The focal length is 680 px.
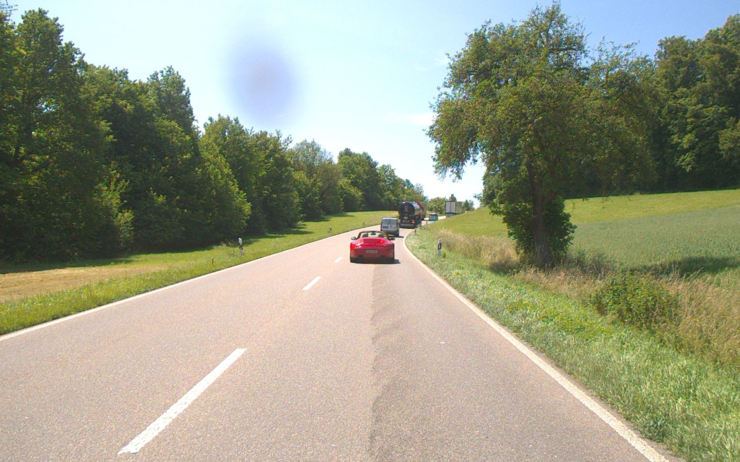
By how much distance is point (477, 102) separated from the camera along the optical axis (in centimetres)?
2780

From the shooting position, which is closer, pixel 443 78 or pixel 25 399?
pixel 25 399

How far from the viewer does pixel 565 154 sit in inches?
1008

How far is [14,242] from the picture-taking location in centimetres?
5228

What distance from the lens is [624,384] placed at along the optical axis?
5.93m

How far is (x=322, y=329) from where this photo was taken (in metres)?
10.2

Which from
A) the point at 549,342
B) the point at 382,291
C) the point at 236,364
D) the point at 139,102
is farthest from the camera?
the point at 139,102

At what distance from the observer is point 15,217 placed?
49.8 meters

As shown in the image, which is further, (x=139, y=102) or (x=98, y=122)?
(x=139, y=102)

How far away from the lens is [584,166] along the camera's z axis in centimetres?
2584

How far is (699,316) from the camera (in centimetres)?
1320

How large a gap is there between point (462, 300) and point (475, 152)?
59.5 ft

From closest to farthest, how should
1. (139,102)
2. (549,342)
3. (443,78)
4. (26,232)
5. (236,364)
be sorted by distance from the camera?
1. (236,364)
2. (549,342)
3. (443,78)
4. (26,232)
5. (139,102)

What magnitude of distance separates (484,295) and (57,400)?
878 centimetres

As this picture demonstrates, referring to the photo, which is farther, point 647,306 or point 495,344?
point 647,306

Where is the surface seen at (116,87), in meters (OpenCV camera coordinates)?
(-26.88, -14.57, 72.75)

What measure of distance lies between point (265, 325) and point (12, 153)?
2085 inches

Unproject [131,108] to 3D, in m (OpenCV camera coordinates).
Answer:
(-24.61, -12.04, 70.57)

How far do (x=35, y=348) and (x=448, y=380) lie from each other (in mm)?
5415

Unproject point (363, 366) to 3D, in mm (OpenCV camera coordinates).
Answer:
(-67, 1415, 7459)

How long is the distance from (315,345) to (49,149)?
52273mm

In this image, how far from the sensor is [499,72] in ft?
89.5

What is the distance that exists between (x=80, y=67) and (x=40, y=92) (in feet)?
11.6
